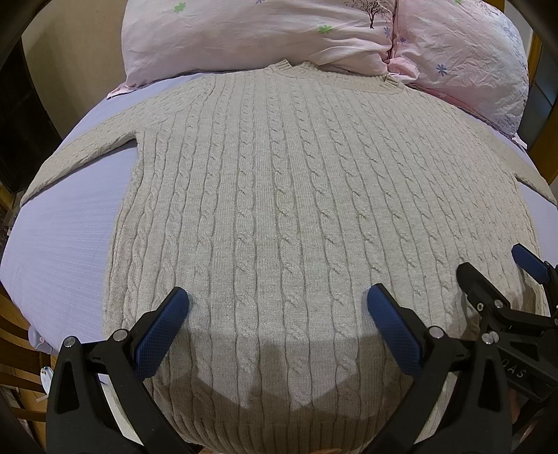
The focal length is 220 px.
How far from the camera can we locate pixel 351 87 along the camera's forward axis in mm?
248

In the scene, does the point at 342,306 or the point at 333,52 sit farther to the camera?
the point at 333,52

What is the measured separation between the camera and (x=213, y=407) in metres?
0.078

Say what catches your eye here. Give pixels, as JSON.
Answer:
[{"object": "lavender bed sheet", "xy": [62, 251]}, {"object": "chair", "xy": [21, 349]}, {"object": "beige cable-knit sweater", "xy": [279, 196]}]

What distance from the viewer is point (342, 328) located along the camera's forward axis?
10.1cm

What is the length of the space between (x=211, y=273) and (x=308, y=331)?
6.2cm

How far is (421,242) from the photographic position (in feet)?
0.410

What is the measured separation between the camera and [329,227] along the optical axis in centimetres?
13.1

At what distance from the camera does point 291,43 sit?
0.242m

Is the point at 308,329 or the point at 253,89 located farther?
the point at 253,89

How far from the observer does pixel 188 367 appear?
0.088m

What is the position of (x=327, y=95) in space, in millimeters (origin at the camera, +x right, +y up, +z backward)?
(62, 163, -224)

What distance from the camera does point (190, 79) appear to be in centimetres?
26.5

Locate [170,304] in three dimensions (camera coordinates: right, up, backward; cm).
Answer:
(-5.1, -3.5, -8.8)

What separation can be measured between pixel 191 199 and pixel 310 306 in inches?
4.08

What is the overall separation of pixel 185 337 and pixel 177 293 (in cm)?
2.5

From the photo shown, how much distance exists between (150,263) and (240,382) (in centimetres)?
8.5

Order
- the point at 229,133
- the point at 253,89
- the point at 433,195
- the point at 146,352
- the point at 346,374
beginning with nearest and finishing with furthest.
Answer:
the point at 146,352 < the point at 346,374 < the point at 433,195 < the point at 229,133 < the point at 253,89
